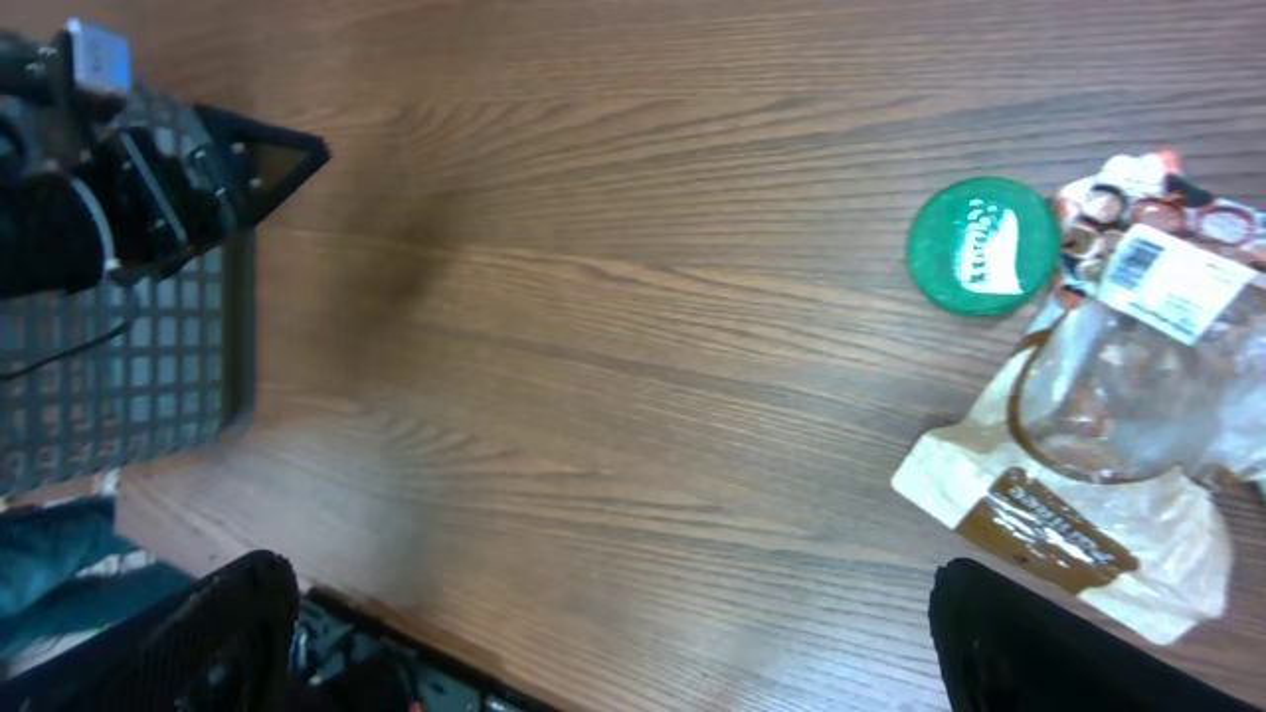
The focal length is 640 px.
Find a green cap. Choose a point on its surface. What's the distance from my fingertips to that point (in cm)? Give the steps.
Where the fingertips would meet: at (625, 588), depth ≈ 9.5 cm
Green cap: at (982, 248), depth ≈ 29.9 cm
Forward = object depth - fingertip depth = 29.9 - 9.5 = 20.4 cm
Right of the fingertips ≈ 16.7 cm
Down from the fingertips ≈ -8.4 cm
Straight-line distance = √(forward² + right² + down²) = √(20.4² + 16.7² + (-8.4)²) = 27.7 cm
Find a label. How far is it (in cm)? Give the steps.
Location: (1172, 283)
Edges: (1153, 325), (1193, 246)
Size in pixels = √((1193 - 1153)² + (325 - 246)²) = 89 px
Real size ≈ 3.9 cm
Distance from the camera = focal length · real size / size in pixels = 640 · 3.9 / 89 = 28.0 cm
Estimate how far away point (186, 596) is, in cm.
7.4
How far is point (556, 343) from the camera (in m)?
0.514
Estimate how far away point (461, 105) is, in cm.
55.3
